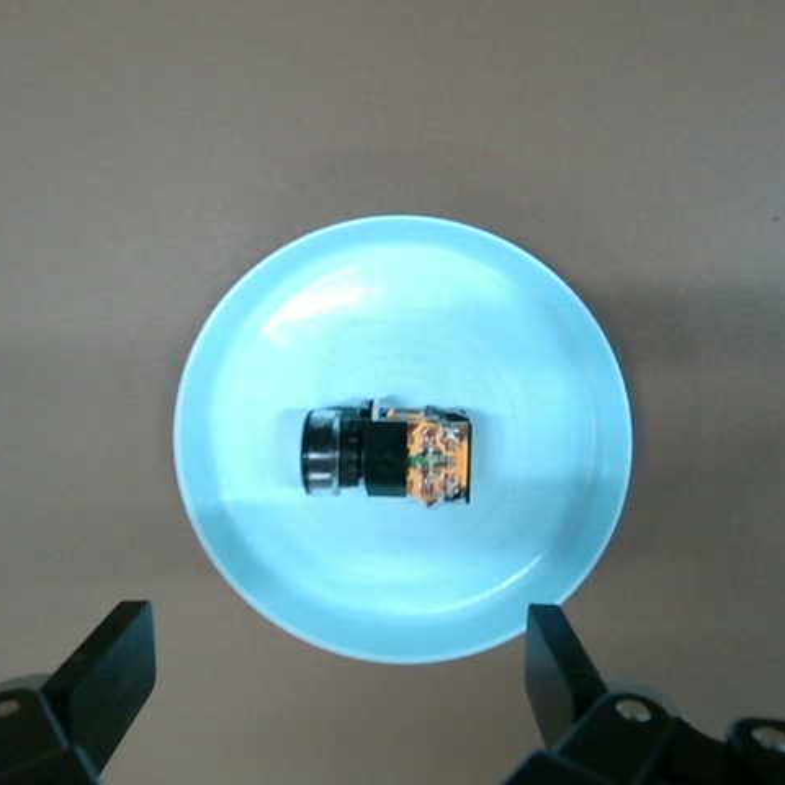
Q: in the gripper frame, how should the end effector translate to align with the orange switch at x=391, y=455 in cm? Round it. That's 1 centimeter right and 3 centimeters up.
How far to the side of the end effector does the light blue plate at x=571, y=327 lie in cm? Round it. Estimate: 9 centimeters right.
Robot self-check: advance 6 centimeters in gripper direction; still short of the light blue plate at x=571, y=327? yep
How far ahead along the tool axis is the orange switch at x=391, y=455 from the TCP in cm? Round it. Around 9 centimeters to go.
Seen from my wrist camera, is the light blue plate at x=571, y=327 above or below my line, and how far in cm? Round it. Estimate: 8 centimeters up.
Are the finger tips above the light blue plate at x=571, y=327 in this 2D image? Nope.
